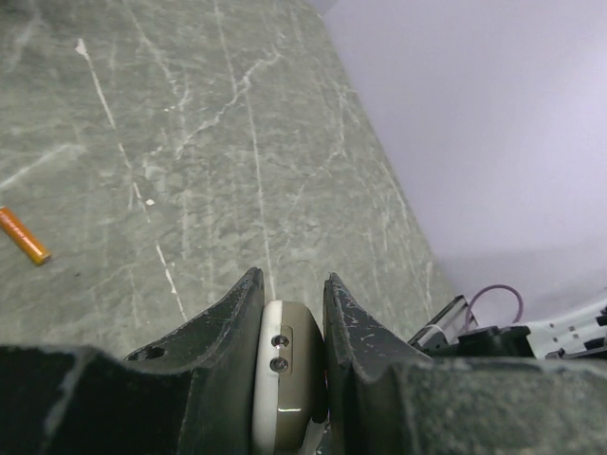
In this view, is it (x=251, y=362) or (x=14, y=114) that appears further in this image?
(x=14, y=114)

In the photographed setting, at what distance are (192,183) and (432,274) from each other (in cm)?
52.8

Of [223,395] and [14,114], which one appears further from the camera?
[14,114]

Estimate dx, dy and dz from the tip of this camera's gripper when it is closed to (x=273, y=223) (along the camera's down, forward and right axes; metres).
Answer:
(-0.023, 0.343, -0.033)

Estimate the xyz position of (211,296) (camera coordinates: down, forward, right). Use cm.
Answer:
(6.4, 38.1, -8.4)

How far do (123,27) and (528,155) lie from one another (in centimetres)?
68.0

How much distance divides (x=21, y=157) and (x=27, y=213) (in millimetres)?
46

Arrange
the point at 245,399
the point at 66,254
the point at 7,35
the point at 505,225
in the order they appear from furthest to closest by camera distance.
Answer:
the point at 505,225 > the point at 7,35 > the point at 66,254 > the point at 245,399

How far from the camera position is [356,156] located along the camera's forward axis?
0.75 meters

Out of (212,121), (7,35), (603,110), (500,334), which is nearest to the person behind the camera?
(7,35)

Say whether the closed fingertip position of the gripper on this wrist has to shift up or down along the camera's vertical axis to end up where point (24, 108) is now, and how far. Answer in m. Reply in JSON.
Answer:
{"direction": "up", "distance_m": 0.112}

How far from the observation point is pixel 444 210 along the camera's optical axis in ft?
2.75

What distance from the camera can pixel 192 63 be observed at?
505mm

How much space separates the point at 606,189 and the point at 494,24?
35.9 cm

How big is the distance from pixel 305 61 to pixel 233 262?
492mm

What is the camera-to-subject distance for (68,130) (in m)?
0.35

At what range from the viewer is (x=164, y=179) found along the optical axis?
1.309 feet

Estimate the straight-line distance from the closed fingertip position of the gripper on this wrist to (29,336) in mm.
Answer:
214

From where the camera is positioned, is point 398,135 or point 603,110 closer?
point 603,110

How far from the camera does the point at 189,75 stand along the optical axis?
492mm

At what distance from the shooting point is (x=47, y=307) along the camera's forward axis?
278 mm

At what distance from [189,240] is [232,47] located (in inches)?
13.35

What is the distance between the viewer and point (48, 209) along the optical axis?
30.7 centimetres

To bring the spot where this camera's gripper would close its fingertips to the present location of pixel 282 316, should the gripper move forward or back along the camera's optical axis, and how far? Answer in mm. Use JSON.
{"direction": "back", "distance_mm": 32}

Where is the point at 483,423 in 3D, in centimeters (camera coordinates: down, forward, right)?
(1.5, 3.1, 1.4)

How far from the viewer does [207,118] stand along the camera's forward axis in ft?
1.59

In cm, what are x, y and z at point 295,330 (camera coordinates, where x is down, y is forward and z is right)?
(2.9, 11.4, -0.2)
